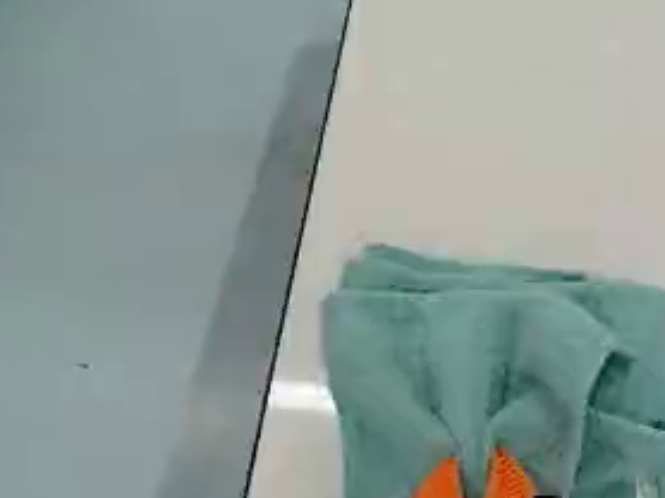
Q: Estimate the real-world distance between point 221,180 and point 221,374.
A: 45 cm.
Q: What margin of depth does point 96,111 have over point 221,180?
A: 25 cm.
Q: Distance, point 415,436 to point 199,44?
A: 160 cm.
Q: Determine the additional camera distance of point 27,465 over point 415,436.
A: 106 cm.
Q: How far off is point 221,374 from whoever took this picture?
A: 119 cm.
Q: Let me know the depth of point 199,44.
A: 165 cm.
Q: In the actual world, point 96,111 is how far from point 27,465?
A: 87 cm.
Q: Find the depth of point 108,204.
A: 151 cm.
